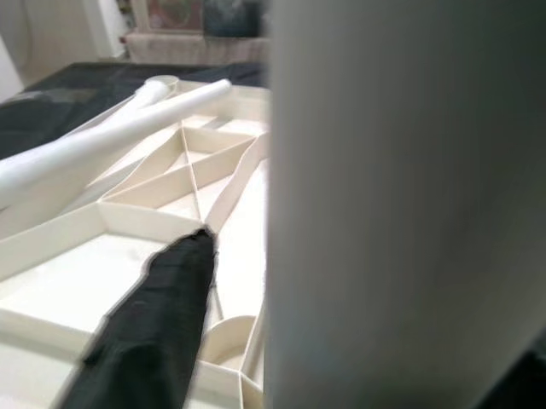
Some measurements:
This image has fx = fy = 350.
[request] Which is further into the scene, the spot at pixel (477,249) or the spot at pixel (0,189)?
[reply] The spot at pixel (0,189).
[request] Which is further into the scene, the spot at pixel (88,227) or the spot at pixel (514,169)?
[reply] The spot at pixel (88,227).
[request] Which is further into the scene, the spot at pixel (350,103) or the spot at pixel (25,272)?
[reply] The spot at pixel (25,272).
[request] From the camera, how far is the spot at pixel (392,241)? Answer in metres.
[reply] About 0.047 m.
